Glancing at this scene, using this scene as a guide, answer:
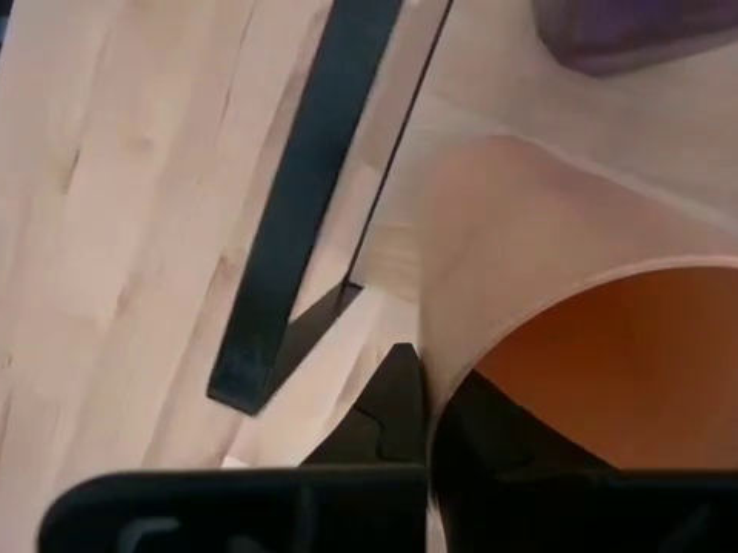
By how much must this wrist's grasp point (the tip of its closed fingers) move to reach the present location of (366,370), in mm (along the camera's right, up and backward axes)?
(-15, -34, -172)

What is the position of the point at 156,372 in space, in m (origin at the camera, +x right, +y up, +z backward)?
(-0.124, -0.056, -0.294)

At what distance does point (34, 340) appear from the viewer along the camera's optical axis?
29.9 centimetres

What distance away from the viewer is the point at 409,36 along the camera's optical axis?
0.240 meters

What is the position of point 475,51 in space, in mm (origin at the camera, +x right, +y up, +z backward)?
(44, 91, -201)

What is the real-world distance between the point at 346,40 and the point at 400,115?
0.551ft

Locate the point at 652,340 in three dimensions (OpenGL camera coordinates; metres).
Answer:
(0.074, -0.017, -0.128)

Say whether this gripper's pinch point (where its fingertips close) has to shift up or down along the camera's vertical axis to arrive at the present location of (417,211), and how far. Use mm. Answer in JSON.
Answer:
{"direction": "up", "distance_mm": 47}

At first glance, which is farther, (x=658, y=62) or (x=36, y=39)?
(x=36, y=39)

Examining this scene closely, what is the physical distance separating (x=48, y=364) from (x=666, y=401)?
1.054 ft

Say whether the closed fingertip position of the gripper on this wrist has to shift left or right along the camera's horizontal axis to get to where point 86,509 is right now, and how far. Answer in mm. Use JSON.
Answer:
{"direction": "left", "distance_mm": 34}

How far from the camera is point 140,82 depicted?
0.857 ft

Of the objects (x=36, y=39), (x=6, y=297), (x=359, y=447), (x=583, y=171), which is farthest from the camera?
(x=6, y=297)

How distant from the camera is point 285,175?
88mm

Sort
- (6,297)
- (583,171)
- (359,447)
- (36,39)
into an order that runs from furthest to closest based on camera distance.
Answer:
(6,297), (36,39), (583,171), (359,447)

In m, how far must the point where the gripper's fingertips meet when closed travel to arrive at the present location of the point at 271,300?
0.039

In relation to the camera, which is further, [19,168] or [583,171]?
[19,168]

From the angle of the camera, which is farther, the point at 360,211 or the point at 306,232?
the point at 360,211

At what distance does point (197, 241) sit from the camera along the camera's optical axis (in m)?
0.276

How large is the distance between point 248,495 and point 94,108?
28.7cm

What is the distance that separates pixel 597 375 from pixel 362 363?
6.34 inches

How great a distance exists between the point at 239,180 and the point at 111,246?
0.275 ft

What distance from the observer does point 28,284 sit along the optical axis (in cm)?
29.2

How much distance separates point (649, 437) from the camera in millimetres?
116

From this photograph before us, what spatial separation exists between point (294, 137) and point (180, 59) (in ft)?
0.685

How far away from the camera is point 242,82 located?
0.839 ft

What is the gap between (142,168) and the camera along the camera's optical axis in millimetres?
271
